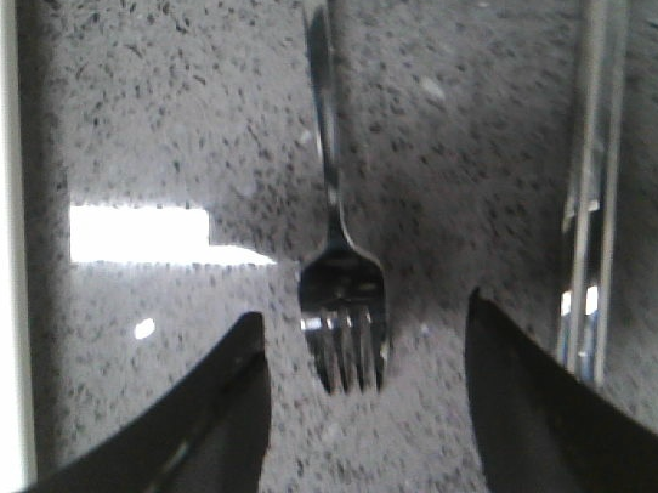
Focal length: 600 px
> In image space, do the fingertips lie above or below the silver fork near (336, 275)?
below
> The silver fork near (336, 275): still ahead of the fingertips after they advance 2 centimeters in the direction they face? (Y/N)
Y
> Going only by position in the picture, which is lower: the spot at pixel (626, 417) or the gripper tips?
the spot at pixel (626, 417)
